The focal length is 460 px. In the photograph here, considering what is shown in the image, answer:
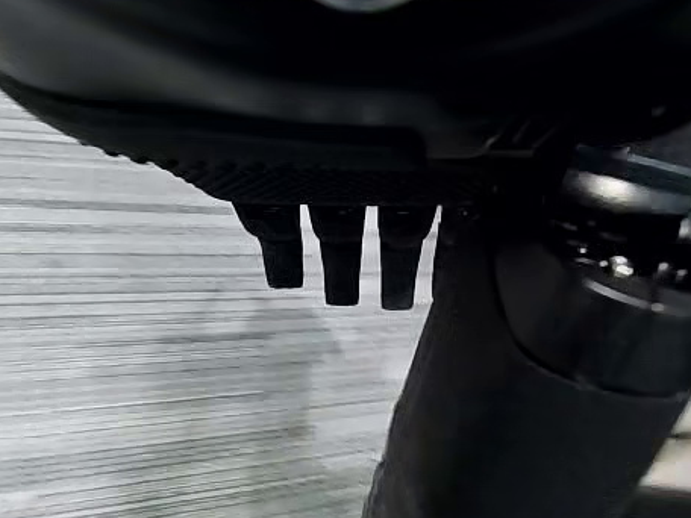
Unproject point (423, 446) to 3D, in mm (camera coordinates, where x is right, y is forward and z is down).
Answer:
(13, 76, 32)

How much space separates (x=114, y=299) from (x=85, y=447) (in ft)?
0.45

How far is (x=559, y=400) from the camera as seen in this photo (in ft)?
0.17

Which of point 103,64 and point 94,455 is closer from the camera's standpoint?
point 103,64

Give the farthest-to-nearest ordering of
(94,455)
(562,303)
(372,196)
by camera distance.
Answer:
(94,455) > (372,196) > (562,303)

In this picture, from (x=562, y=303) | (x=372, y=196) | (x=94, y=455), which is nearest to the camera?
(x=562, y=303)

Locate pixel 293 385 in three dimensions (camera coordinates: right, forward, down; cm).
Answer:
(-5.4, 47.7, 13.2)

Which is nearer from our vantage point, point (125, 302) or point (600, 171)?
point (600, 171)

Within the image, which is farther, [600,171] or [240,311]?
[240,311]

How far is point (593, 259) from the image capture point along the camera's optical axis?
0.179 ft

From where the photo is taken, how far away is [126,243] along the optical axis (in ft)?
1.57

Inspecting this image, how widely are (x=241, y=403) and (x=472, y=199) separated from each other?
1.451ft

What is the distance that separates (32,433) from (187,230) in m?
0.23

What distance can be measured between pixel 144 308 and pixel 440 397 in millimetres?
451

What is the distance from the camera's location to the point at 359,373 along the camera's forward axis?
1.619 feet

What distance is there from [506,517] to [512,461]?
12 mm

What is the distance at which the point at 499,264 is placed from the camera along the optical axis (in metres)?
0.06

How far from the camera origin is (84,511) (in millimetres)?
424

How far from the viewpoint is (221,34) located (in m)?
0.05

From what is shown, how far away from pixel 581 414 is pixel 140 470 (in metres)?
0.48

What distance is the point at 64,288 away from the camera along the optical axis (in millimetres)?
459

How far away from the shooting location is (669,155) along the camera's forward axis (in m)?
0.06

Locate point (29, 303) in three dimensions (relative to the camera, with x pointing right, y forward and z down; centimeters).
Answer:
(-29.1, 45.0, 4.3)
